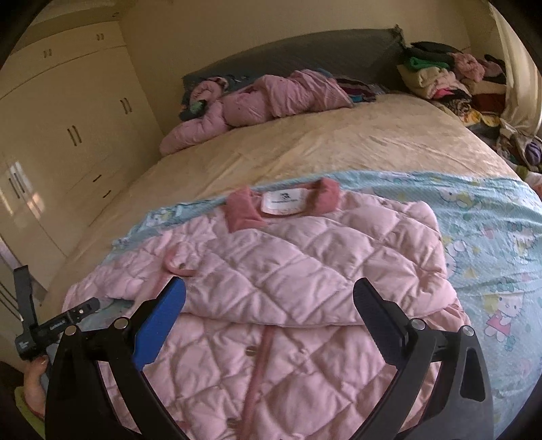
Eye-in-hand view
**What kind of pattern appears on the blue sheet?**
A floral pattern

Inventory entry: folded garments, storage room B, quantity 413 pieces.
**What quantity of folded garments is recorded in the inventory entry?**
413 pieces

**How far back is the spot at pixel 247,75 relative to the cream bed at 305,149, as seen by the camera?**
798 millimeters

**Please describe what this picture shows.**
A pale pink hooded garment is spread out face up on a bed, with piles of clothing behind it and dark gripper fingers in the foreground.

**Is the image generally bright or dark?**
Generally bright

